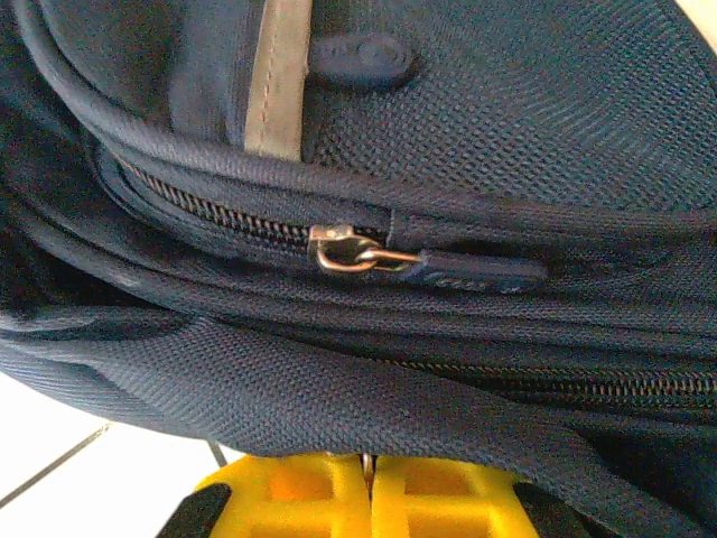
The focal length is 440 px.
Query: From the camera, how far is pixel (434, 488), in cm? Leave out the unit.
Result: 7.1
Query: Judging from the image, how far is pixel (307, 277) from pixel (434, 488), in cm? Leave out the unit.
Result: 4.2
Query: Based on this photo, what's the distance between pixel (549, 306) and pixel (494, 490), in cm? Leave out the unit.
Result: 3.7
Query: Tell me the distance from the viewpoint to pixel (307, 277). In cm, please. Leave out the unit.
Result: 8.4
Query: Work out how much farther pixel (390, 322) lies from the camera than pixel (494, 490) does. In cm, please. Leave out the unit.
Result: 2.0
